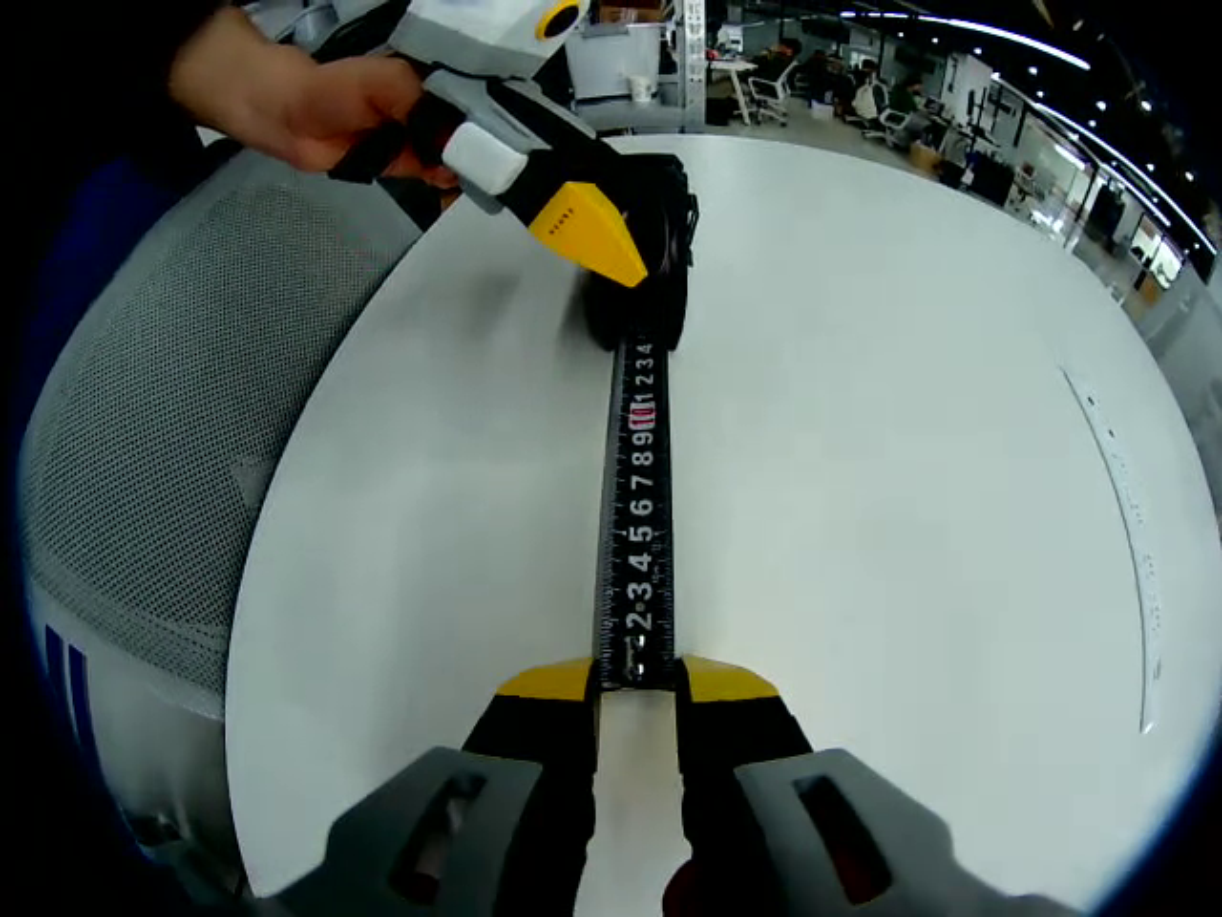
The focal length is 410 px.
### Is the tape measure @ (634, 621) small enough across to fit a 0.056 metres opening? (Y/N)
Y

### Give me the range from the camera to the tape measure @ (634, 621). Measure in m.
0.121 metres

